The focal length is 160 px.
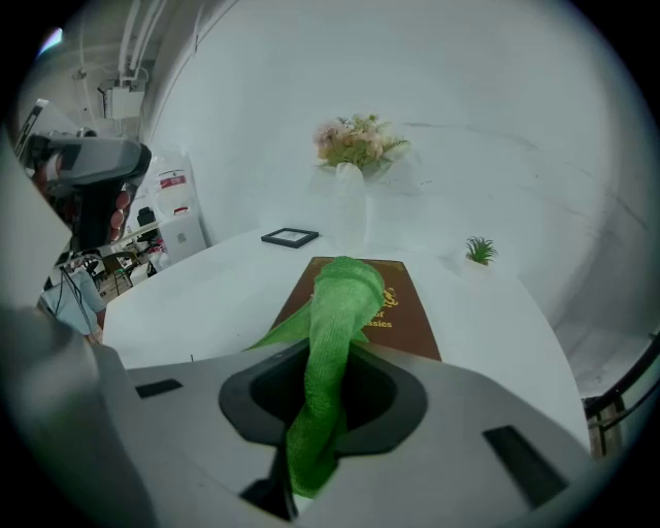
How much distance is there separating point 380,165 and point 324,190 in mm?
185

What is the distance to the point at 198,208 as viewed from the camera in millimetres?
928

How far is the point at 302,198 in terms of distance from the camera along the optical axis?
485 mm

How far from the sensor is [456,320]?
18.6 centimetres

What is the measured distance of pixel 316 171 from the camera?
42.4 centimetres

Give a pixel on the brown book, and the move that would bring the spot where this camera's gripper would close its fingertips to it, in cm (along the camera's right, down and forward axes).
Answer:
(407, 316), offset (8.8, 0.4, 4.1)

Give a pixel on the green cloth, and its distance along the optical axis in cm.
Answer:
(339, 300), 8.8 cm

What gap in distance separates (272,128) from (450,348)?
0.710 m

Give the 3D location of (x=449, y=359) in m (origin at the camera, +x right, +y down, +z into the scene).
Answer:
(0.140, 0.115, 0.138)

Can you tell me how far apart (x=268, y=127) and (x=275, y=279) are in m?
0.530

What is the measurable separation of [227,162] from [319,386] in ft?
2.902

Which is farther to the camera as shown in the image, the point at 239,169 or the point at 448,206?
the point at 239,169

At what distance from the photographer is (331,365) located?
7.7 centimetres

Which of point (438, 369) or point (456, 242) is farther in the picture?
point (456, 242)

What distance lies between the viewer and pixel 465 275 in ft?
0.865

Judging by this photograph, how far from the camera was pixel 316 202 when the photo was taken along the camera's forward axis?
0.468 metres

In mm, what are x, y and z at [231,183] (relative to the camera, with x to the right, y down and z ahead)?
(-469, -376, 628)

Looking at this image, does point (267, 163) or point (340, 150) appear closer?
point (340, 150)

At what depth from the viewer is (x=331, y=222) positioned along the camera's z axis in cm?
47.1
